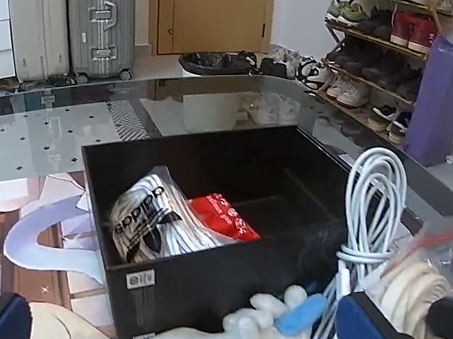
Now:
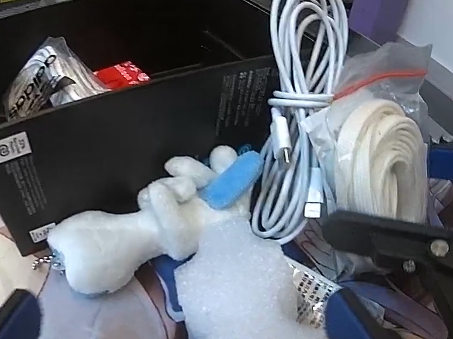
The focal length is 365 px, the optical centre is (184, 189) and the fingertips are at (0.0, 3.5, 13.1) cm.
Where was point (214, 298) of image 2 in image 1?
out of view
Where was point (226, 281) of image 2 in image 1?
out of view
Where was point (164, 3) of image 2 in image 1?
[253, 142]
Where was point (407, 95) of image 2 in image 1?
[443, 252]
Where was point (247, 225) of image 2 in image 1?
out of view
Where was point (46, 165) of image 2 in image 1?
[162, 293]
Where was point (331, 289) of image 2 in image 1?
out of view
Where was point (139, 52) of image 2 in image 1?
[226, 182]
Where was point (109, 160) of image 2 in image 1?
[207, 289]
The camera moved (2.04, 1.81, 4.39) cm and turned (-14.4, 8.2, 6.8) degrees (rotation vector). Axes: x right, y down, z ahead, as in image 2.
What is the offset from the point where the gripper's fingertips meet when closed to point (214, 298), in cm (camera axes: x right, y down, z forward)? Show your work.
Match in image 1: out of view, so can't triangulate
Depth by eye ≈ 11.1 cm
Right of the camera = (x - centre x) · depth / focal length = (214 - 184) · 11.1 / 365 = 0.9 cm
Down from the camera = (y - centre y) · depth / focal length = (298 - 189) · 11.1 / 365 = 3.3 cm
From the fingertips = (right, down, depth) - fingertips = (0.9, 3.3, 11.1) - (0.0, 3.5, 13.1) = (0.9, -0.2, -2.0) cm
Is that point where the fingertips would close? yes
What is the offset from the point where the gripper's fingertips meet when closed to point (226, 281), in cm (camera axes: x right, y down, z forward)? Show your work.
Match in image 1: out of view, so can't triangulate
Depth by eye ≈ 11.6 cm
Right of the camera = (x - centre x) · depth / focal length = (226 - 184) · 11.6 / 365 = 1.3 cm
Down from the camera = (y - centre y) · depth / focal length = (281 - 189) · 11.6 / 365 = 2.9 cm
From the fingertips = (right, down, depth) - fingertips = (1.3, 2.9, 11.6) - (0.0, 3.5, 13.1) = (1.3, -0.6, -1.5) cm
Is that point where the fingertips would close? yes
